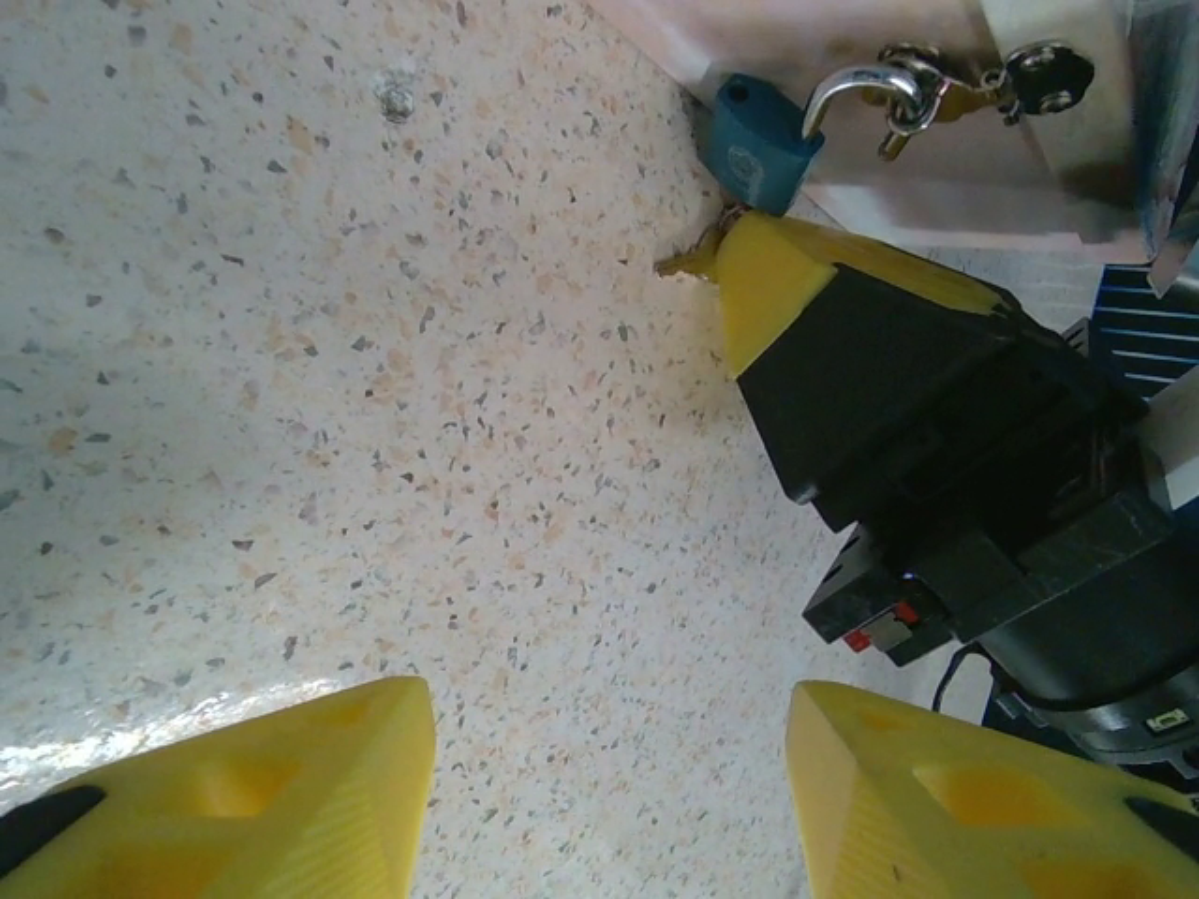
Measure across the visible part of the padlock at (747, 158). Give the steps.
True span ≈ 2.5 cm
Endpoints: (728, 195), (781, 94)
Span in pixels = √((781 − 728)² + (195 − 94)²) = 114 px
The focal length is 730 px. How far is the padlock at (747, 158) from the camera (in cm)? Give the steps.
Depth = focal length × true span ÷ span in pixels = 730 × 2.5 ÷ 114 = 16.0 cm
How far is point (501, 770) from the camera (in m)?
0.174
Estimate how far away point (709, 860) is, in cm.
27.3
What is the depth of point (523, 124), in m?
0.138
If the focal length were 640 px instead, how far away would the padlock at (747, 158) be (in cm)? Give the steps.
Depth = focal length × true span ÷ span in pixels = 640 × 2.5 ÷ 114 = 14.0 cm
